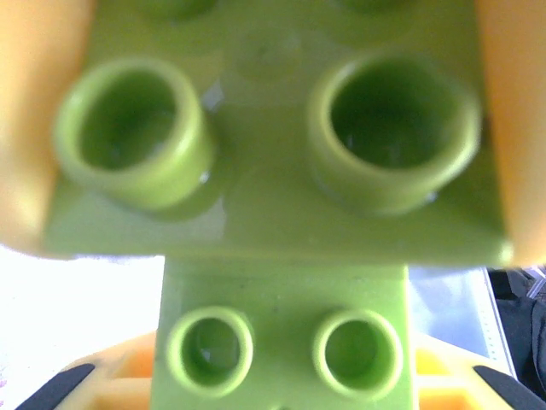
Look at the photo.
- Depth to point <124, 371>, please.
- 0.061 metres
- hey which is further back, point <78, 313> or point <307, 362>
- point <78, 313>
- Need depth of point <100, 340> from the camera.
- 0.173 metres
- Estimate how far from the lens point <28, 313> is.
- 0.156 metres
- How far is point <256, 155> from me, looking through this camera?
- 0.042 metres
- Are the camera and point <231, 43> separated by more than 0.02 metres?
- yes
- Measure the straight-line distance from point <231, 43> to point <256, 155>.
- 0.015 metres
